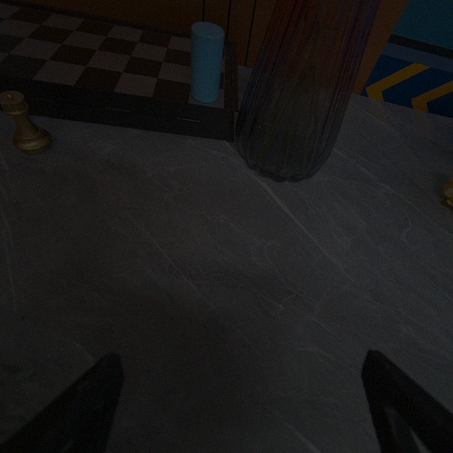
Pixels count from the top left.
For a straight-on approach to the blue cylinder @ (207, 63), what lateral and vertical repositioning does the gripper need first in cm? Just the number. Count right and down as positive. -3.4, -10.5
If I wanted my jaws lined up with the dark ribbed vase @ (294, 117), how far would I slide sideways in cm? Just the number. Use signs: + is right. +4.3
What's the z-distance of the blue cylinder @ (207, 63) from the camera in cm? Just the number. 23.5
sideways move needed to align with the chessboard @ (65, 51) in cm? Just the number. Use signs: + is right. -19.1
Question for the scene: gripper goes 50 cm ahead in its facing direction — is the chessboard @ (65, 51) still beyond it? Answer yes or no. no
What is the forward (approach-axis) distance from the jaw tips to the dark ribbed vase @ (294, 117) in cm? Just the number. 17.0
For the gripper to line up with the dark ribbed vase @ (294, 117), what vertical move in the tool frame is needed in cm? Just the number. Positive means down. -6.5
